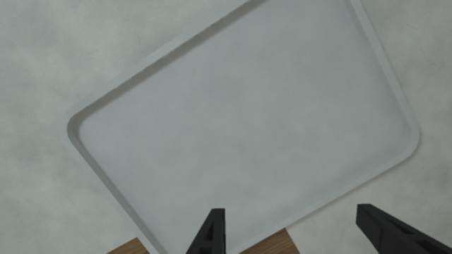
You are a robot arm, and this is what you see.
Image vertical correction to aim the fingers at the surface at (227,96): up
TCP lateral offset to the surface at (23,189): 21.3cm to the left
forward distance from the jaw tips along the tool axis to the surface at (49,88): 15.6cm
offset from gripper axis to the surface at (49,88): 17.7cm to the left; 3.1cm up
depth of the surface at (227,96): 24.6cm
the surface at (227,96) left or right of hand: left
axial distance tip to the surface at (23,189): 15.4cm
